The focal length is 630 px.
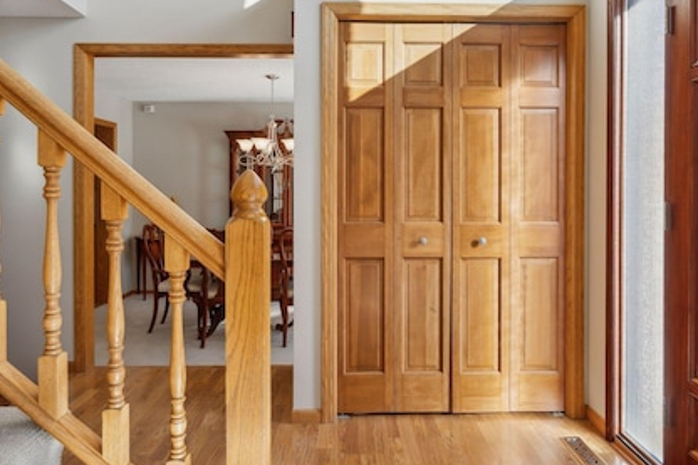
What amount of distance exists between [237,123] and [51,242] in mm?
6609

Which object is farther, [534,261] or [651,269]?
[534,261]

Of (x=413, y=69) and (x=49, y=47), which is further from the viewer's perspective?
(x=49, y=47)

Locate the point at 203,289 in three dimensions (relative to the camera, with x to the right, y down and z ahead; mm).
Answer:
(-997, 385, 4402)

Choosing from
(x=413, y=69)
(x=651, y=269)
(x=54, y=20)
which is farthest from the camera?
(x=54, y=20)

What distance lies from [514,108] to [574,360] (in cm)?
129

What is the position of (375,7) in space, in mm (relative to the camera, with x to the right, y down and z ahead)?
(128, -1105, 3025)

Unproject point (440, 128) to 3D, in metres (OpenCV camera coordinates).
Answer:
(0.46, -0.52, 3.12)

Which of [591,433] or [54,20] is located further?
[54,20]

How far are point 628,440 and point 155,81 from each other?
5.25 metres

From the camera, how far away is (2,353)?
59.3 inches

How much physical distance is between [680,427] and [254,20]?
299cm

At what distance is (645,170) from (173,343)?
2085mm

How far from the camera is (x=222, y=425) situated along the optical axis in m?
3.16

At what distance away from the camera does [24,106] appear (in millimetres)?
1379

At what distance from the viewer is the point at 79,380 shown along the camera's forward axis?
3815mm

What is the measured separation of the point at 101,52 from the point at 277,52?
105 cm

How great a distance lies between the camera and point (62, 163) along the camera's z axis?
4.62 ft

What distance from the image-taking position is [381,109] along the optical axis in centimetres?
312

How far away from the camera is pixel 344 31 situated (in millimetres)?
3094

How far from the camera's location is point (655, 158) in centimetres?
256

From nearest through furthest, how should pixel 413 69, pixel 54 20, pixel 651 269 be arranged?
pixel 651 269, pixel 413 69, pixel 54 20

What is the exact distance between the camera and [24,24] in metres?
3.70
